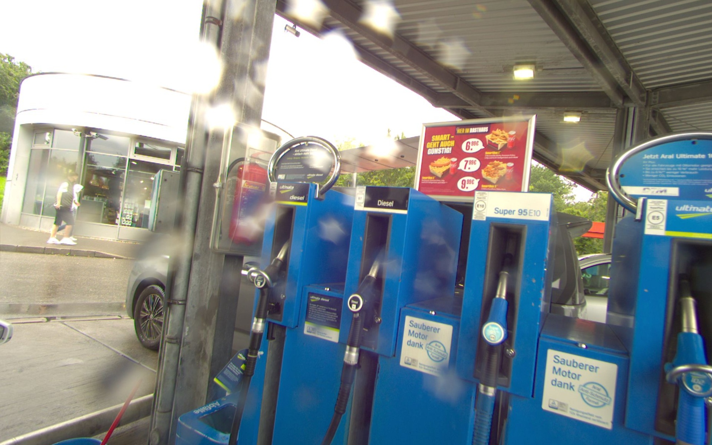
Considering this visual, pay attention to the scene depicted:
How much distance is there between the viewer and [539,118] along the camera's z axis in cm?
116

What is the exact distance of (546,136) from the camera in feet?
4.05

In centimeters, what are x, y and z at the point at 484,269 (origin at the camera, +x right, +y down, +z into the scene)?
(74, 21, 213)

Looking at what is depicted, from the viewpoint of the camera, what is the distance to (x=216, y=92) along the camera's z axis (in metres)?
1.99

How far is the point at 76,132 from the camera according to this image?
41.6ft

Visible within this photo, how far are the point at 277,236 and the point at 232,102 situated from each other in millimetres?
746

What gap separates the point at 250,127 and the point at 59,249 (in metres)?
9.99

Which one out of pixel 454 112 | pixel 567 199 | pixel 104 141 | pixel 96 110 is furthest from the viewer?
pixel 104 141

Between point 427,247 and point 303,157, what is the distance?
23.8 inches

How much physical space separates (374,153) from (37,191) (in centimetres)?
1322

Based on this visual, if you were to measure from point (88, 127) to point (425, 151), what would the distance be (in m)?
15.1

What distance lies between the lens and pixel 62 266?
26.0 feet

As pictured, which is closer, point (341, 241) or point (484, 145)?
point (484, 145)

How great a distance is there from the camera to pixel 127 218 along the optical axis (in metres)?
13.6

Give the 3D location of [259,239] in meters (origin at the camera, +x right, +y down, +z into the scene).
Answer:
(-0.51, 0.03, 1.88)

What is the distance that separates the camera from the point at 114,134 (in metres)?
13.0

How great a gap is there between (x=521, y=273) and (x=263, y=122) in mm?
1650

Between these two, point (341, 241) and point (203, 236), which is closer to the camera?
point (341, 241)

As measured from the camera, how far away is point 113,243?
11994 millimetres

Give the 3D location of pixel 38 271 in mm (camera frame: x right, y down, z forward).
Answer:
(-6185, 720, 7082)

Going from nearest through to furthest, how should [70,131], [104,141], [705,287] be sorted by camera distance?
[705,287]
[70,131]
[104,141]

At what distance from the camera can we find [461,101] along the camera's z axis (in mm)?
1380

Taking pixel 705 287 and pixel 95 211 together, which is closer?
pixel 705 287
